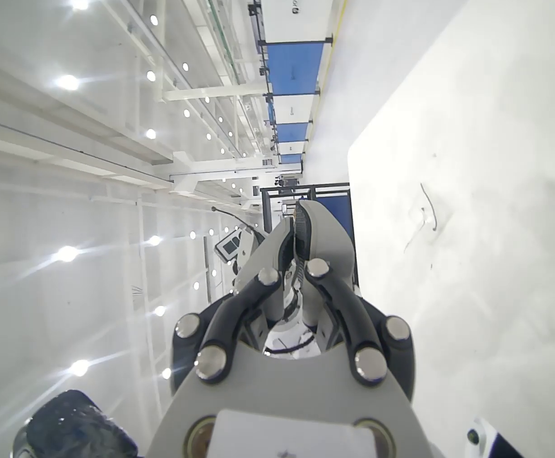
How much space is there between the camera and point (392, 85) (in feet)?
5.558

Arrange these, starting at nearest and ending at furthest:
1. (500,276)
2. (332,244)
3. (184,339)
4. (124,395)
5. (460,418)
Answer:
1. (184,339)
2. (332,244)
3. (500,276)
4. (460,418)
5. (124,395)

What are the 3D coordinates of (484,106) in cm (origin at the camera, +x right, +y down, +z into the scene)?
(26.7, -15.7, 24.4)

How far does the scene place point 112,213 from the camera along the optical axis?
3.657 m

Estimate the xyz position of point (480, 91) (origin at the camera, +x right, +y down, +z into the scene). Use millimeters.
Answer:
(265, -178, 245)

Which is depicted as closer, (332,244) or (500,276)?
(332,244)

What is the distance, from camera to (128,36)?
11.250 feet

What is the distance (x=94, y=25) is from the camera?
2.917 metres

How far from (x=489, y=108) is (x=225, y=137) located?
6.719 meters

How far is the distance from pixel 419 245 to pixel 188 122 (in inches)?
237.92

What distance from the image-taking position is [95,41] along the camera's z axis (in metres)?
2.977

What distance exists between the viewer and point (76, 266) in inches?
121.51

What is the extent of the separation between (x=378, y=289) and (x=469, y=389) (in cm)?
35.3

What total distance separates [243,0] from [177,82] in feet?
6.823

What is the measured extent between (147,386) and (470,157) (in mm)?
5379

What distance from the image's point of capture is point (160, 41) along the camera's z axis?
12.213 feet

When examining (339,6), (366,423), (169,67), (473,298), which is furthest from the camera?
(169,67)

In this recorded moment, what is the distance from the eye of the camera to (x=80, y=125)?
3060 millimetres

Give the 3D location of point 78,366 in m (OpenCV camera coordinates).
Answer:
(-2.748, 1.904, 2.953)

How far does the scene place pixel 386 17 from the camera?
161.7cm

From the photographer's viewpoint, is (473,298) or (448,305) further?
(448,305)

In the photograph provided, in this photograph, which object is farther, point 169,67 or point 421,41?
point 169,67

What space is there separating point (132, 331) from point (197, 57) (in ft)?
19.594
